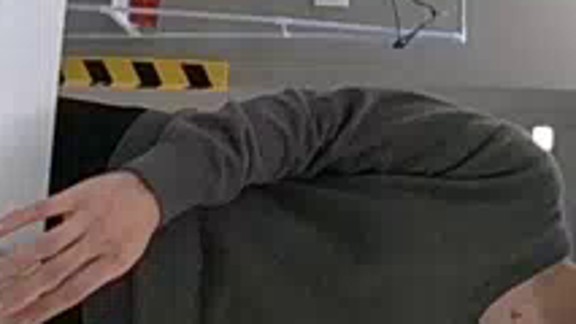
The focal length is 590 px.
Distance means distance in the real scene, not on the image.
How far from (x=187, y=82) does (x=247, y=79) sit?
0.735 feet

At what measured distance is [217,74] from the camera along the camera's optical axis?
2.127 metres

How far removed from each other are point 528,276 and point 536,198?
85mm

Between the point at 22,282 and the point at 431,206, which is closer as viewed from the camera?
the point at 22,282

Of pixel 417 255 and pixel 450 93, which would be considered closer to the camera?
pixel 417 255

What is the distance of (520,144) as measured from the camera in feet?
2.261

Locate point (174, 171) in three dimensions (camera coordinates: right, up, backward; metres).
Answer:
(-0.107, -0.009, -0.542)

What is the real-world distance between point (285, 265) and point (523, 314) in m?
0.257

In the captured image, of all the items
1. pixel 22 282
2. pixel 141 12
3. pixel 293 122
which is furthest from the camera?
pixel 141 12

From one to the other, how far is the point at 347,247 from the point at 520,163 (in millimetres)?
212

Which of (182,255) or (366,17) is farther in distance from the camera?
(366,17)

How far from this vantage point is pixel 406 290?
0.656 m

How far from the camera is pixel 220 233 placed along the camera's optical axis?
673mm

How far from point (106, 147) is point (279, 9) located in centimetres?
151.1

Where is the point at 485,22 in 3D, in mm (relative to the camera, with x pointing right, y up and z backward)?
(681, 489, -2110)

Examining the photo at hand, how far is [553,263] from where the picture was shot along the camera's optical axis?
67.8cm

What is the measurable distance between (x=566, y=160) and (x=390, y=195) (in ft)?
11.451

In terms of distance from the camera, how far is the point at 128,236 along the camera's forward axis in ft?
1.595

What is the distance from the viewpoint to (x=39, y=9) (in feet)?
1.796

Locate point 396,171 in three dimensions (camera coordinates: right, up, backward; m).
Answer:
(0.120, -0.010, -0.687)

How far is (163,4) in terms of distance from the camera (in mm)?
2135

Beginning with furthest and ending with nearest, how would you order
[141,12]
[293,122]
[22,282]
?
[141,12] > [293,122] > [22,282]

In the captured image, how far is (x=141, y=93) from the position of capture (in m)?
2.456
